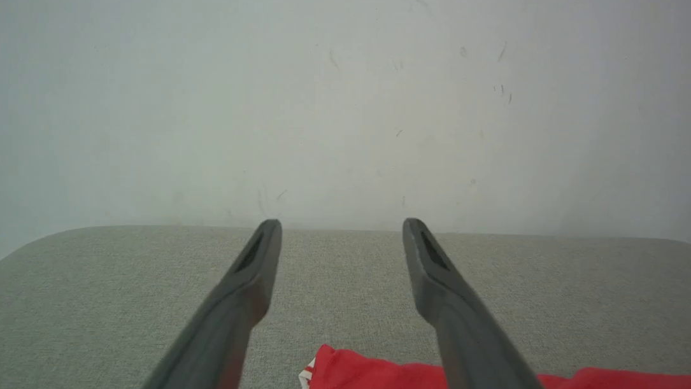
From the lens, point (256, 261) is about 3.2 inches away.
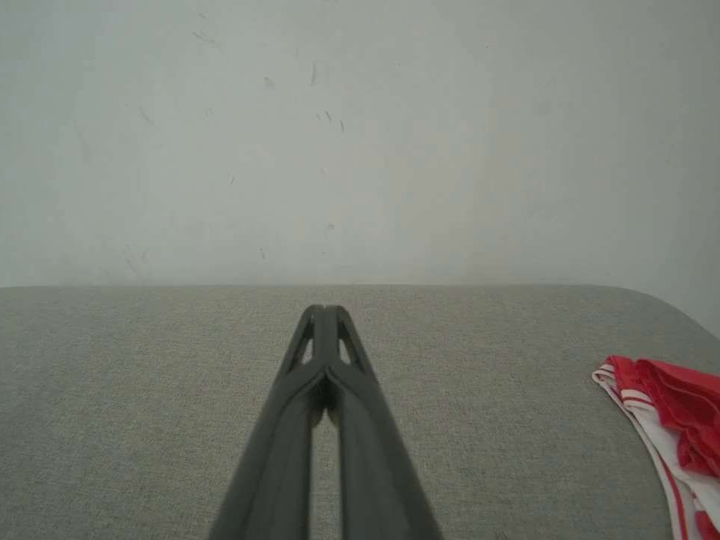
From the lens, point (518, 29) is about 18.2 inches away.
